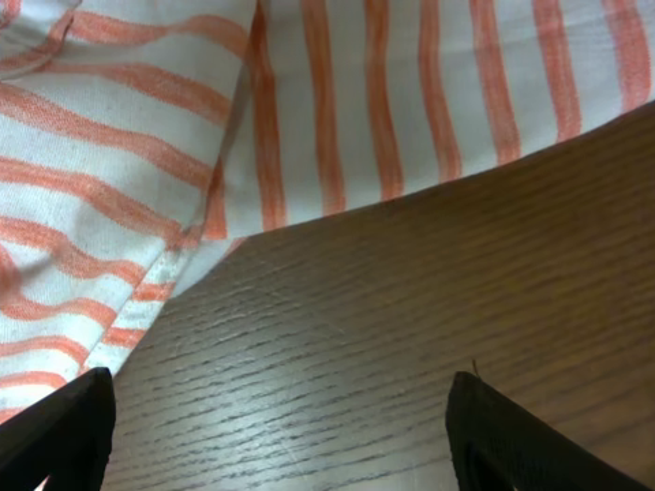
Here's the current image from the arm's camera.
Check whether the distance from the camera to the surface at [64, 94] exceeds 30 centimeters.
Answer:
no
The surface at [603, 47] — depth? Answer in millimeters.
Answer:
158
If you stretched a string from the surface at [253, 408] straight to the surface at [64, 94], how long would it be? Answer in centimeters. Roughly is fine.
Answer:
14
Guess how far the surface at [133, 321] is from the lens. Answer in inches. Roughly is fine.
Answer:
6
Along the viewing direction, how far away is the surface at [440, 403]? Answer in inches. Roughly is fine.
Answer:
7
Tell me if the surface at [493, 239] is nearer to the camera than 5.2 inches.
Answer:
no
